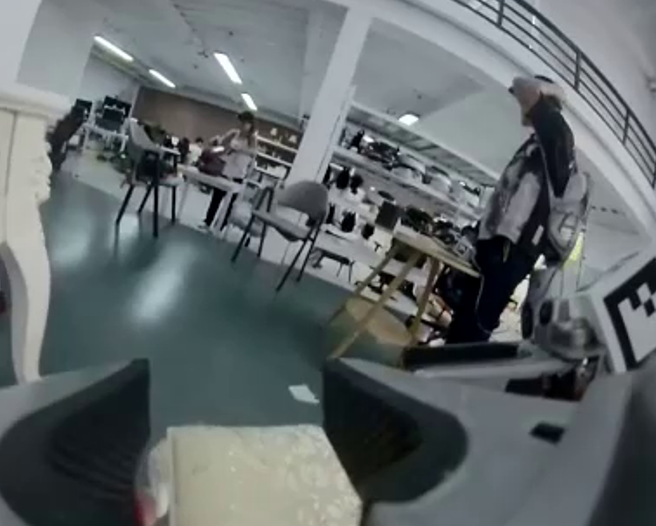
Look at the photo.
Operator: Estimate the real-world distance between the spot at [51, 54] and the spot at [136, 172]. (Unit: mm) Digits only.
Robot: 3017
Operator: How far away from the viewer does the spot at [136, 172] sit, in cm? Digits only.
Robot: 141.9
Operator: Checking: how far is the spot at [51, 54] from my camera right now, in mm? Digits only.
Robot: 1526
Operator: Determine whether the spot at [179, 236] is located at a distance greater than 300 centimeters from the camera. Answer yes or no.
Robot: no
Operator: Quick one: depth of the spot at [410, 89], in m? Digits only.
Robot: 3.543
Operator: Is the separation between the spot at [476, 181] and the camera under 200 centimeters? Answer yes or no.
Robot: no
